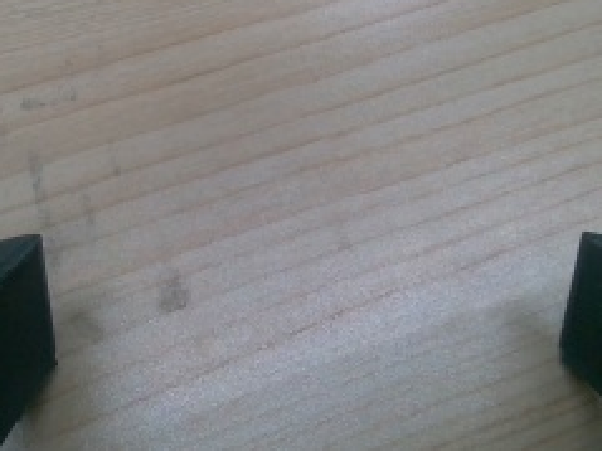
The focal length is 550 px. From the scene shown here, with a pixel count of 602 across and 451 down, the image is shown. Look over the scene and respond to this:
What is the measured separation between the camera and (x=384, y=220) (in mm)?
115

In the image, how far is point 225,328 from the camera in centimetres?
10.3

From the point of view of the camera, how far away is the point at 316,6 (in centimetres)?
13.9

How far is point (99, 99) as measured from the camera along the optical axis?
12.2 centimetres

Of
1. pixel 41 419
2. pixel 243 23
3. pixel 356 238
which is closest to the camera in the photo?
pixel 41 419

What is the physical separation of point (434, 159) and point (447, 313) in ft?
0.113

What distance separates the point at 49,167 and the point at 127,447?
60 millimetres

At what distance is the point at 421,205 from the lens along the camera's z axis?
0.385ft

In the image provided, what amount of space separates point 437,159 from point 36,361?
0.089 metres

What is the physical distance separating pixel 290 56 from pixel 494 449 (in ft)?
0.306

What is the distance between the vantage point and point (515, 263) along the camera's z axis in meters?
0.113

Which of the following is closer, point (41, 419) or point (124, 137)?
point (41, 419)

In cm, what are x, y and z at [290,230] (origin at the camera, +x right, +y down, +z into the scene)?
(-0.2, 0.1, 11.2)

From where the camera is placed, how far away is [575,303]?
89 millimetres

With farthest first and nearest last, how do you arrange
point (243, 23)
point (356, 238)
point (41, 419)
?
1. point (243, 23)
2. point (356, 238)
3. point (41, 419)

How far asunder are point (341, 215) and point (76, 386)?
2.40 inches

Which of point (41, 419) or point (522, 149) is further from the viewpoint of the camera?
point (522, 149)

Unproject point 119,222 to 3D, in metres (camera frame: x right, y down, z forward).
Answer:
(-0.037, -0.001, 0.110)

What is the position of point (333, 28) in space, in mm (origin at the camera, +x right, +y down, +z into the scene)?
(8, -49, 136)

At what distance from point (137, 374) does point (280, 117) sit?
0.063m

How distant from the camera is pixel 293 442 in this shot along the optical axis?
0.313ft

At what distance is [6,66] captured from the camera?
0.406 feet
